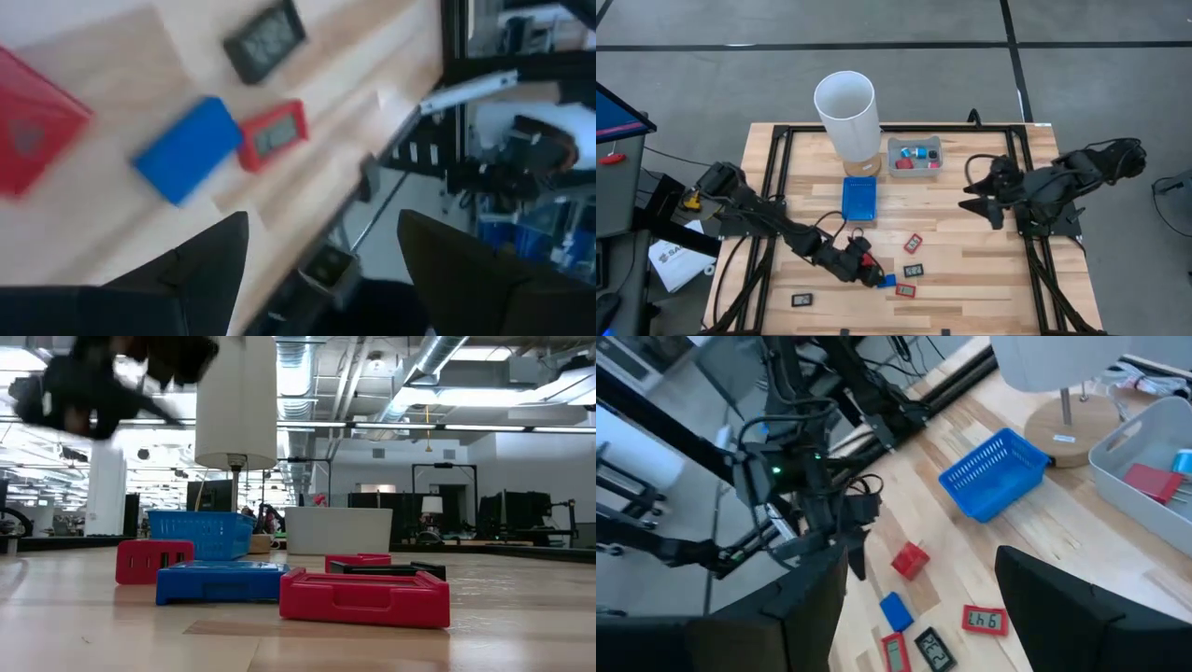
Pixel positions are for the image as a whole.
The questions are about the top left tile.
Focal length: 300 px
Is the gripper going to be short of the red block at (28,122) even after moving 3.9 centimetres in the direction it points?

No.

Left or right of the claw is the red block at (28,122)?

Left.

